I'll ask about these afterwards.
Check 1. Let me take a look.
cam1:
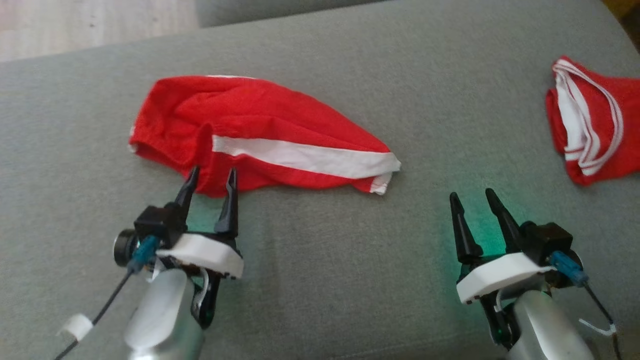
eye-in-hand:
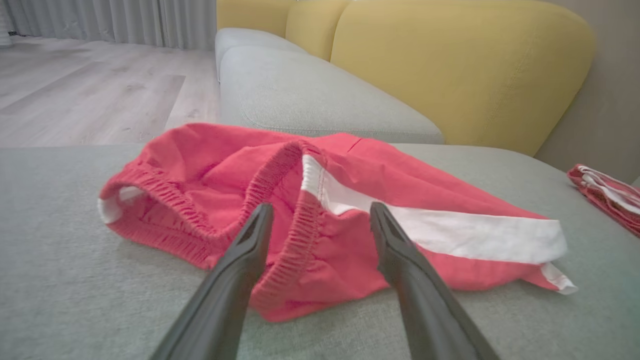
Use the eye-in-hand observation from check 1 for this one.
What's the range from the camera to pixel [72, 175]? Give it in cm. 20.5
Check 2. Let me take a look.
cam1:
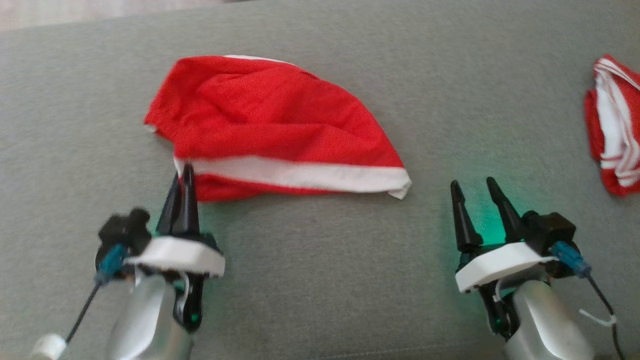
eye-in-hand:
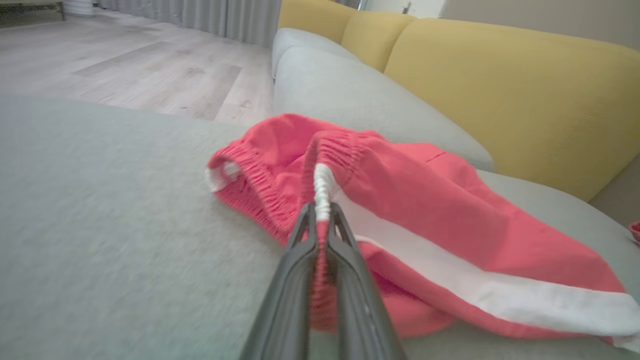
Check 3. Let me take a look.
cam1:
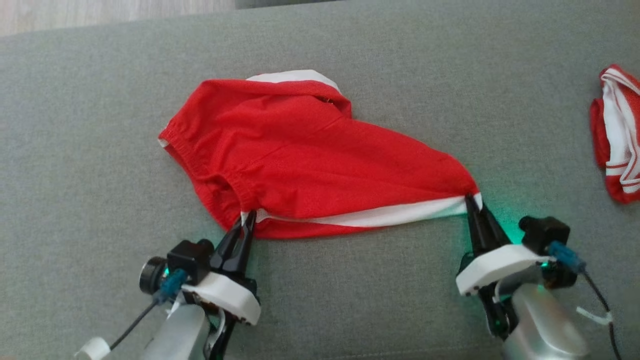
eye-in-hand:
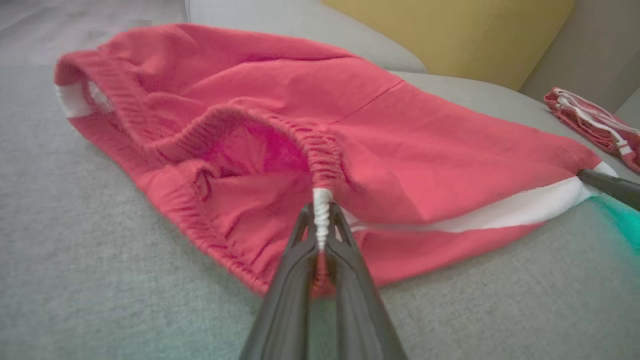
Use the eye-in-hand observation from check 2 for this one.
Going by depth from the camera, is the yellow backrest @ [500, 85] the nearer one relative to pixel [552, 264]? no
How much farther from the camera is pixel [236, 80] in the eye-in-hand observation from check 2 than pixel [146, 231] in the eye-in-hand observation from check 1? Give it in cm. 151.7
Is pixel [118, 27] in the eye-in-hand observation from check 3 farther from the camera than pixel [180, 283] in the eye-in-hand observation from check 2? yes
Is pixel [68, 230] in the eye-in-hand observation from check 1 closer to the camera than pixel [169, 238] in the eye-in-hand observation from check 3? no
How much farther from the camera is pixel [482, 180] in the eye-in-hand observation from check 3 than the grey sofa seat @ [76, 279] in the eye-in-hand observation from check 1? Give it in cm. 4.3
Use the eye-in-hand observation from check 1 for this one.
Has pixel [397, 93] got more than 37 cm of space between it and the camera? yes
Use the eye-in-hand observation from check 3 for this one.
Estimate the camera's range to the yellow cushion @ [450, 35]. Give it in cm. 63.1
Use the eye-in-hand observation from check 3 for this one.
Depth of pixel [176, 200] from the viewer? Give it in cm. 10.7
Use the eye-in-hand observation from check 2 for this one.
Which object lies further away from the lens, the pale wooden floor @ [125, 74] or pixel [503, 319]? pale wooden floor @ [125, 74]
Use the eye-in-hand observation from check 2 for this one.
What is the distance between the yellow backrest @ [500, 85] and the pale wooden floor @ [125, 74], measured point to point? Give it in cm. 170.5
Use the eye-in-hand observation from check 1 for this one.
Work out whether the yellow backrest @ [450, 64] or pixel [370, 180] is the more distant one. yellow backrest @ [450, 64]
